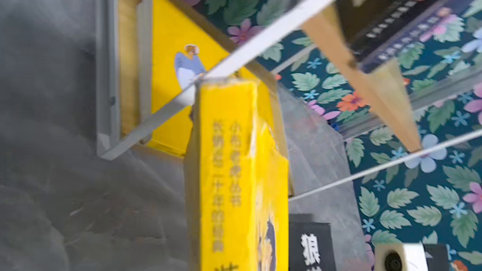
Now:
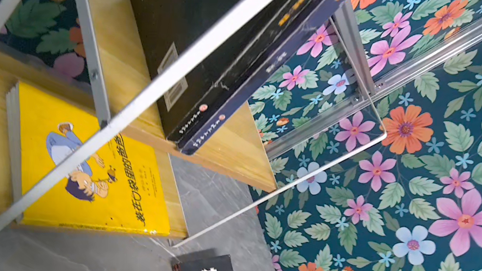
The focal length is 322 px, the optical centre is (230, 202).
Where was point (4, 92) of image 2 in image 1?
[135, 2]
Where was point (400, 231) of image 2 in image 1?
out of view
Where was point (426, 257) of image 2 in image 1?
out of view
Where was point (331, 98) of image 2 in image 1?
[470, 57]
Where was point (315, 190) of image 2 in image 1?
[428, 167]
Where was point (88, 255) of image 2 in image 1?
hidden
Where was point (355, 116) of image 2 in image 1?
out of view
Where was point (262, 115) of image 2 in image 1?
hidden
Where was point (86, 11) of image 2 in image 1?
out of view
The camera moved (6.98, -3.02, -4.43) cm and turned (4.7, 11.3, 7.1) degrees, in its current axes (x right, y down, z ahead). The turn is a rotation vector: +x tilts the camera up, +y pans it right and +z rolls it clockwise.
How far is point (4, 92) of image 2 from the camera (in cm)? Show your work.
Same point in image 1: (135, 2)
Lens distortion: small, but non-square pixels can throw off triangulation
Estimated depth ≈ 34.5 cm
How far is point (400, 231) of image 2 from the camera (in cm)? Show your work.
Same point in image 1: out of view, so can't triangulate
Estimated depth ≈ 79.3 cm
